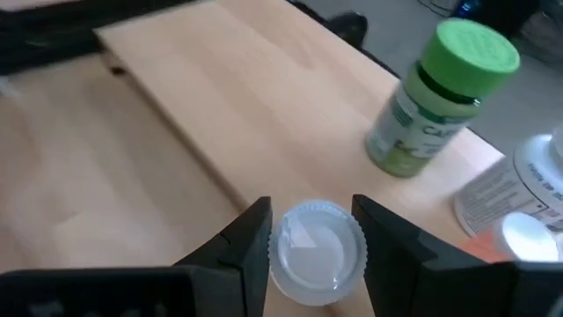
**Question:** For a 3.9 inches opening, is the green bottle near 440,97 narrow enough?
**Answer:** Yes.

**Question:** Nearer to camera: the green bottle near 440,97, or the white-capped medicine bottle near 318,251?
**Answer:** The white-capped medicine bottle.

**Question:** The cap or the shelf plank, farther from camera?
**Answer:** The shelf plank.

